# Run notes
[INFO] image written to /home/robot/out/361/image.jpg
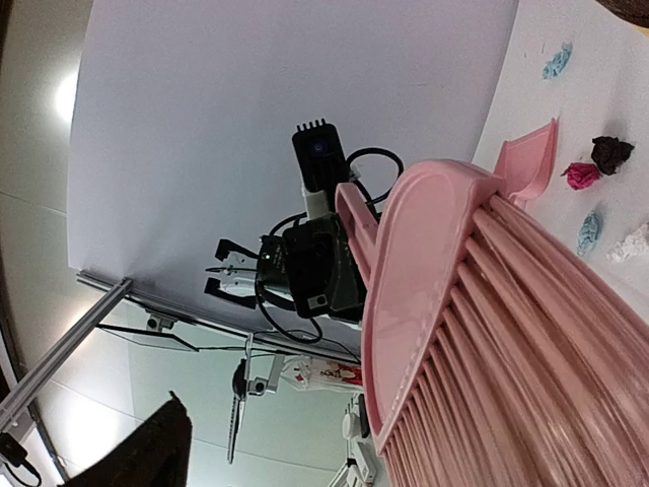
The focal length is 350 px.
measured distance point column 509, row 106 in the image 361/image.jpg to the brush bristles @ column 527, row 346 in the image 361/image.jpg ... 66.9 cm.
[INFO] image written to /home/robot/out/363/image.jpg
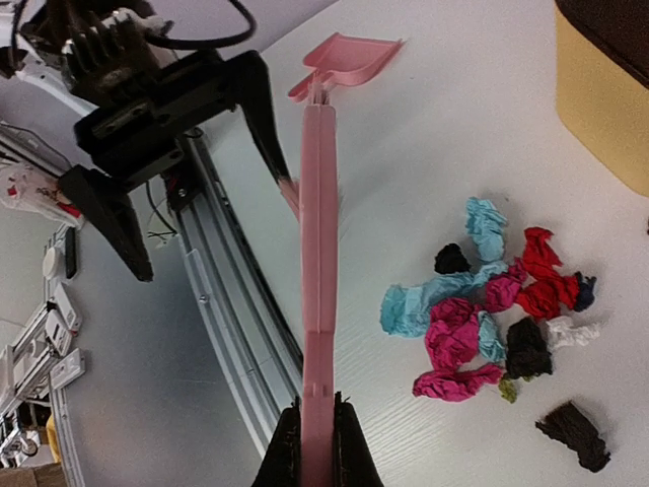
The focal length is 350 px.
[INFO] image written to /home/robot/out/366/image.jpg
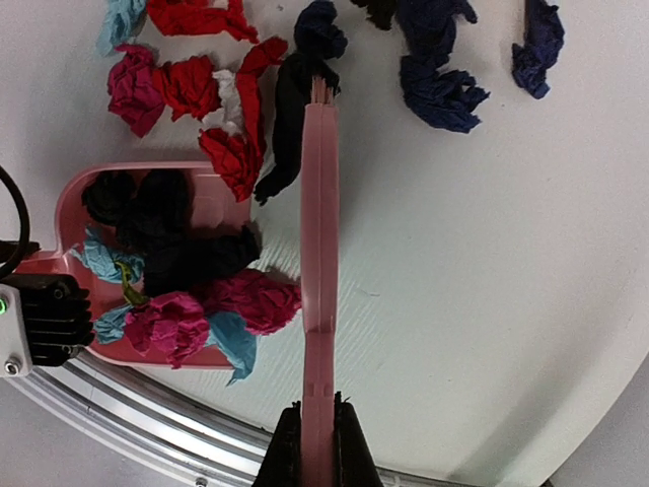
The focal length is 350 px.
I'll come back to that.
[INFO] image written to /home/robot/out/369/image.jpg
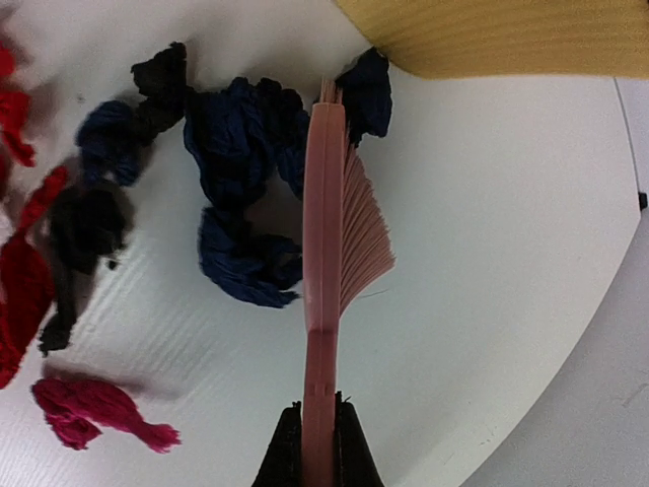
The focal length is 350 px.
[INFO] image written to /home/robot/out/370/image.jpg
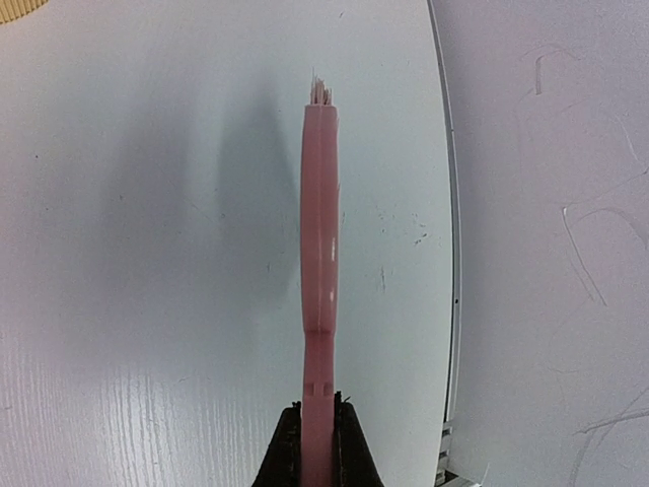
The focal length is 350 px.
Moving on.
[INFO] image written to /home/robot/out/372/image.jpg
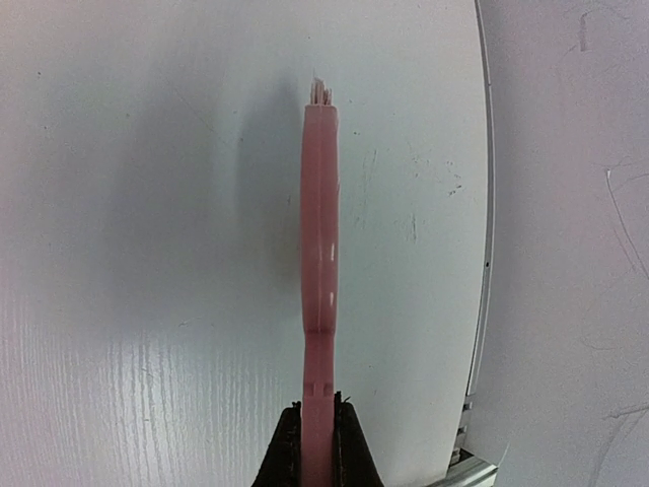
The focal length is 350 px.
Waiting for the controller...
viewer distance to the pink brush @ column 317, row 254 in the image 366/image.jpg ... 9.0 cm.
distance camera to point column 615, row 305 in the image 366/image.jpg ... 25.5 cm.
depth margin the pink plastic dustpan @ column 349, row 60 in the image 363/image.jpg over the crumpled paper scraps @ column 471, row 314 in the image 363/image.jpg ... 22.8 cm.
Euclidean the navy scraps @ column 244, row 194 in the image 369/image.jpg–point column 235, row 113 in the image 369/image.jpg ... 3.6 cm.
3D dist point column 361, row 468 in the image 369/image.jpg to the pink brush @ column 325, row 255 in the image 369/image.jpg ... 5.3 cm.
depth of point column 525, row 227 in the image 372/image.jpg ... 29.2 cm.
